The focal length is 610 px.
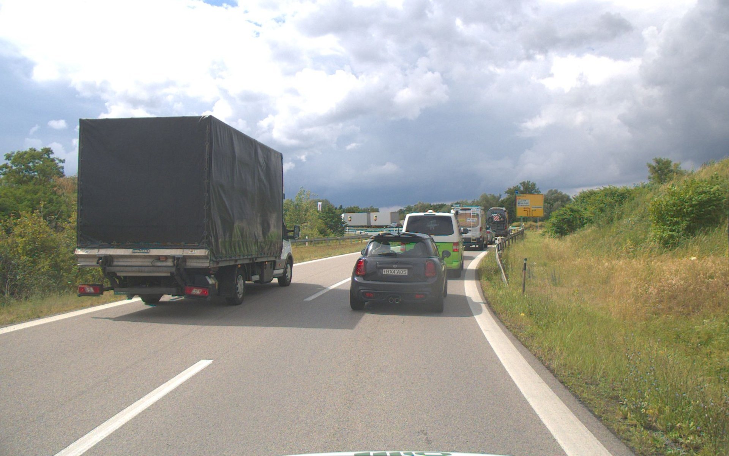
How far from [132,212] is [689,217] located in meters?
19.7

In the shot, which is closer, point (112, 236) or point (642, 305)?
point (112, 236)

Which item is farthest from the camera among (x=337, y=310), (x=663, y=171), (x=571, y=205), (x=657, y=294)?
(x=663, y=171)

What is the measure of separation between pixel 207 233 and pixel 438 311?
4.33 meters

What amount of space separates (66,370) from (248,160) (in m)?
6.37

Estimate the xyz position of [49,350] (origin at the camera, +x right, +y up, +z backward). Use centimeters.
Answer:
(-400, -149, -763)

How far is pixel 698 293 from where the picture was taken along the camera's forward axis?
11495 millimetres

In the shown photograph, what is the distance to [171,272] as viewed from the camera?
975 centimetres

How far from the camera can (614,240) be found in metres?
27.5

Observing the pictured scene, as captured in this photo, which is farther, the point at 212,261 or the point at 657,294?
the point at 657,294

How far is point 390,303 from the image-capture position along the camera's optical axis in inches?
488

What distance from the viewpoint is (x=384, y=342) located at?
8189 millimetres

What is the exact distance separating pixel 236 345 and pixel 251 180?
5.07m

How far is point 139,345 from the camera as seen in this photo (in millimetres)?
7895

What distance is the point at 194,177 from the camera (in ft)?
31.9

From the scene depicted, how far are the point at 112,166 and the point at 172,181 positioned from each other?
1.09 meters

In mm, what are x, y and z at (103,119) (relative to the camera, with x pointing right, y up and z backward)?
(-4332, 1619, -9960)

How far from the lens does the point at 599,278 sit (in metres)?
15.9

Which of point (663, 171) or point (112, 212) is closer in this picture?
point (112, 212)

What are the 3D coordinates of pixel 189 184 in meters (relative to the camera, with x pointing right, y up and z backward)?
(-2.85, 0.60, -9.65)

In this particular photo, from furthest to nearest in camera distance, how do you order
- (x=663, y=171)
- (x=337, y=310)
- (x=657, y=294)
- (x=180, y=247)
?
1. (x=663, y=171)
2. (x=657, y=294)
3. (x=337, y=310)
4. (x=180, y=247)

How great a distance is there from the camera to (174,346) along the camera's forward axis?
7915 mm

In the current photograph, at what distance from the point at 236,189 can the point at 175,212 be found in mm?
1892
